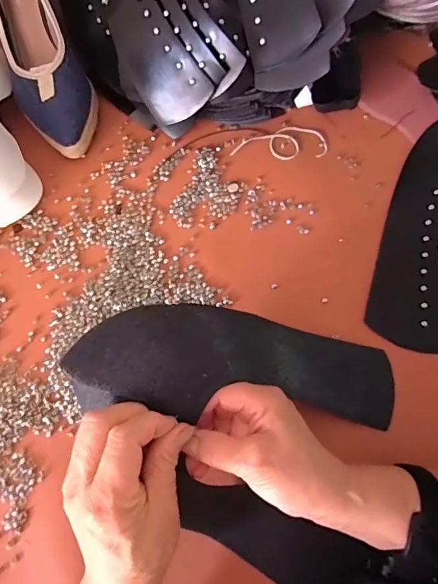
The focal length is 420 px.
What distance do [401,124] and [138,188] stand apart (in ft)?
0.98

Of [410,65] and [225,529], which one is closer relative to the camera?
[225,529]

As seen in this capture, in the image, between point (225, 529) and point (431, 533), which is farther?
point (225, 529)

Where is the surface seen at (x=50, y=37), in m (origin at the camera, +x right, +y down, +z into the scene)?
(-0.181, -0.275, 0.445)

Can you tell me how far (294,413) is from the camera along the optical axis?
290mm

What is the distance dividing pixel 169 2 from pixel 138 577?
0.42m

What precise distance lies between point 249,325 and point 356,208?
185 millimetres

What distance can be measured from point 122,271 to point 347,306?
21.8 centimetres

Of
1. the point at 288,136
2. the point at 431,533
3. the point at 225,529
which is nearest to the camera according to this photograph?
the point at 431,533

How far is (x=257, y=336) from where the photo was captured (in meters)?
0.33

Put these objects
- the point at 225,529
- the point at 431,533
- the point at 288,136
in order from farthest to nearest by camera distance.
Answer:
the point at 288,136
the point at 225,529
the point at 431,533

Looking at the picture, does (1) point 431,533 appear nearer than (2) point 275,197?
Yes

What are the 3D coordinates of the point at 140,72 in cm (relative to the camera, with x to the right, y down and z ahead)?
(-7.3, -20.5, 38.4)

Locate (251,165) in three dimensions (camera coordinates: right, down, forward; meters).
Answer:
(0.034, -0.136, 0.444)

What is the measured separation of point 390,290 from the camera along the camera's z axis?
1.303ft

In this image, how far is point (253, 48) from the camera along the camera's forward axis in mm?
366

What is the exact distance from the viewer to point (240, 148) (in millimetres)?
450

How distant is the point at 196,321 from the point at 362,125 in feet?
1.04

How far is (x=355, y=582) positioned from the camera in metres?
0.31

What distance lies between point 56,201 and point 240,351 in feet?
0.86

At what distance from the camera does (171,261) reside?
41.8 cm

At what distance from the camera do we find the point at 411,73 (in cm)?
46.7

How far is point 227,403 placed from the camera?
0.29 metres
